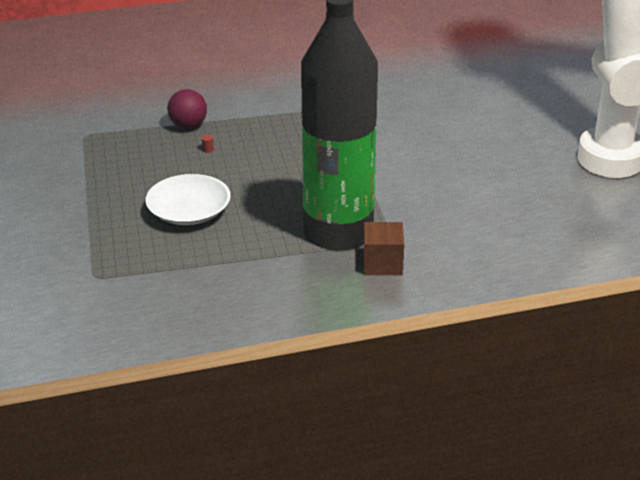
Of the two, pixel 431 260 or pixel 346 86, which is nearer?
pixel 346 86

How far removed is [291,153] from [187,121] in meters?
0.156

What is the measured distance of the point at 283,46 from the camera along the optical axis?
1.853 metres

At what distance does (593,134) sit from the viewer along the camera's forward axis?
5.104 ft

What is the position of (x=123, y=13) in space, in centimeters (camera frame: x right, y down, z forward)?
(-33.6, -38.8, 195.7)

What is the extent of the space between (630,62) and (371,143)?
14.19 inches

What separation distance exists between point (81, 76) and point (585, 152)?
30.56 inches

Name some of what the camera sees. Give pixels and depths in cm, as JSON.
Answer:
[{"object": "bowl", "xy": [188, 199], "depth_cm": 148.6}, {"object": "cube", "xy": [383, 248], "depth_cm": 133.9}]

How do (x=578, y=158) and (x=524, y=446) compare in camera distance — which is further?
(x=578, y=158)

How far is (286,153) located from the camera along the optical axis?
158.4 cm

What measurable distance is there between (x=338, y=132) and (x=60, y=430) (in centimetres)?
47.3

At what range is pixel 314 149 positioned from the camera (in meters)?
1.328

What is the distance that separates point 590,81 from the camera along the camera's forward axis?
175.1 centimetres

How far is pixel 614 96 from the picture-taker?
1459 millimetres

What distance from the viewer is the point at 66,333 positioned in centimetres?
128.0

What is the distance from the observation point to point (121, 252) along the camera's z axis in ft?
4.592

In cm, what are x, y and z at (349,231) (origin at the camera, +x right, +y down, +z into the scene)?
(3.6, -1.0, 138.6)
